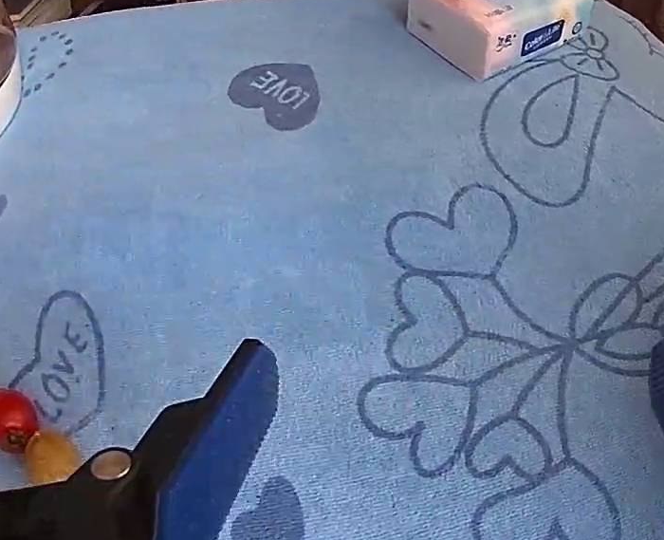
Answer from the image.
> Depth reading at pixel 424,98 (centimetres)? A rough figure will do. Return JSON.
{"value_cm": 38}
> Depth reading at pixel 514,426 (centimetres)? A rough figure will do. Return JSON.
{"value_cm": 24}
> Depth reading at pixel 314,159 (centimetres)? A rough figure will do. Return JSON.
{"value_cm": 35}
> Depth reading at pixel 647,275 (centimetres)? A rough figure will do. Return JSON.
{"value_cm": 29}
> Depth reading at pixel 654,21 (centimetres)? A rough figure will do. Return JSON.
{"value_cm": 85}
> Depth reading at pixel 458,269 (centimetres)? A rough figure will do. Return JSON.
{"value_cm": 30}
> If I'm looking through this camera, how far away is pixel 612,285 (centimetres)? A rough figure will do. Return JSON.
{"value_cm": 29}
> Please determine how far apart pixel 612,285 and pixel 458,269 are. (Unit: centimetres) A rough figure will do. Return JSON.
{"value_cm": 8}
